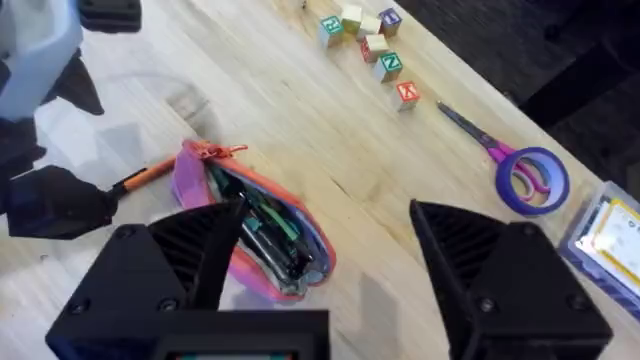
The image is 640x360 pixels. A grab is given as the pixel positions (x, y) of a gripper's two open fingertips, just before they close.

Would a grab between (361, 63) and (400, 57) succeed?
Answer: No

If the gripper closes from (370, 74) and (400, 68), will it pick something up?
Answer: Yes

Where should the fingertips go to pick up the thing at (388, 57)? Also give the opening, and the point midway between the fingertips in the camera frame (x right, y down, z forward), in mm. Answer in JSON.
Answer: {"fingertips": [[366, 74], [404, 67]], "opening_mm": 66, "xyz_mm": [95, -161, 568]}

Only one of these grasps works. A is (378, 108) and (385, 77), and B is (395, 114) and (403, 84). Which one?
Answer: B

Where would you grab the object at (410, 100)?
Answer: [[383, 87], [420, 115]]

